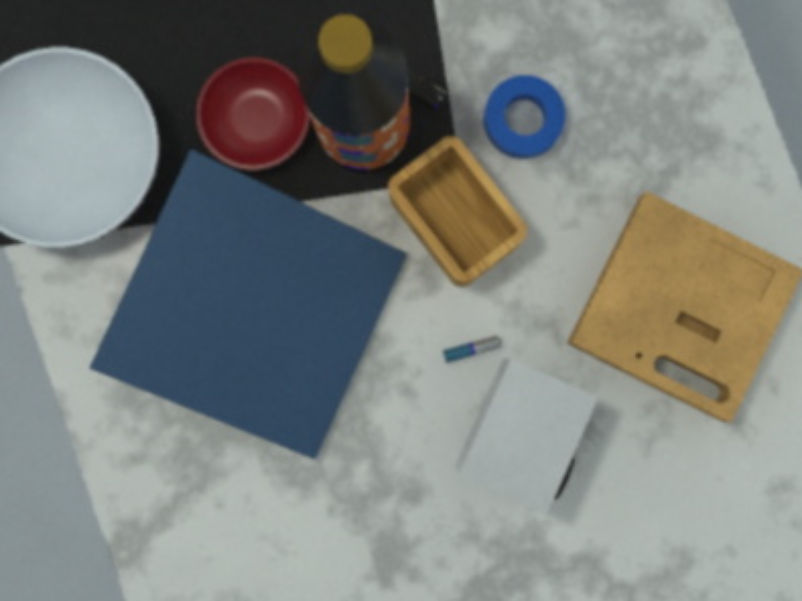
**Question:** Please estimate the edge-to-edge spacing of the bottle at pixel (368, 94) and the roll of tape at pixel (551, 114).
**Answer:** about 2.3 inches

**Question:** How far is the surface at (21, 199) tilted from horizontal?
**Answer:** about 39°

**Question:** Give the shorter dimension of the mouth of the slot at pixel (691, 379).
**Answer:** about 0.6 inches

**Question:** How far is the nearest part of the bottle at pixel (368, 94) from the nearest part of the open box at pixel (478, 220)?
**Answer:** about 0.7 inches

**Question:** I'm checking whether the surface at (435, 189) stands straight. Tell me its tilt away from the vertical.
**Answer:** about 90°

